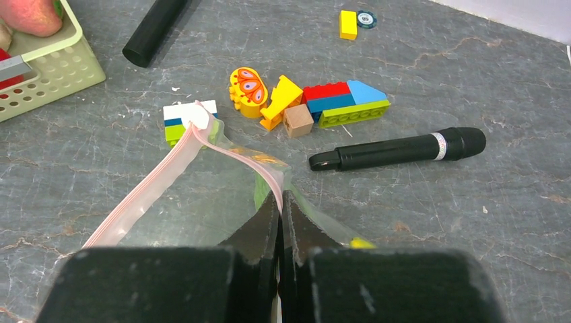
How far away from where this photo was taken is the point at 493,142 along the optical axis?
427 millimetres

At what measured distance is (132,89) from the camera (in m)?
0.397

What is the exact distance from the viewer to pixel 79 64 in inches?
13.65

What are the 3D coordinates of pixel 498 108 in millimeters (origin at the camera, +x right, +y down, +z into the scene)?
(338, -86, 454)

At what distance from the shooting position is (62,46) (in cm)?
31.2

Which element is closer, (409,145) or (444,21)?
(409,145)

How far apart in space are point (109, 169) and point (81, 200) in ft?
0.148

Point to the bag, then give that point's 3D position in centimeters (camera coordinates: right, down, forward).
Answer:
(202, 195), at (-9.9, 4.0, 35.2)

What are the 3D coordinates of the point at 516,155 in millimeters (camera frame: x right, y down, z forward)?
(341, -11, 423)

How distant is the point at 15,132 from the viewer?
35.7 centimetres

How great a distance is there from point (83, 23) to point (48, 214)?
0.289 m

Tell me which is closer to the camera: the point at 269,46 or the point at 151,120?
the point at 151,120

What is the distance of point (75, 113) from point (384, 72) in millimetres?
443

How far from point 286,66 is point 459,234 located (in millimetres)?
331

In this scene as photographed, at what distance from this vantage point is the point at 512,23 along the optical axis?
54.2cm

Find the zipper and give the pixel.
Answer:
(151,180)

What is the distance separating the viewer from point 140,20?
44.5cm

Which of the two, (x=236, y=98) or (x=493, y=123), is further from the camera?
(x=493, y=123)

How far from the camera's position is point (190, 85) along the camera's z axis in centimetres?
41.0
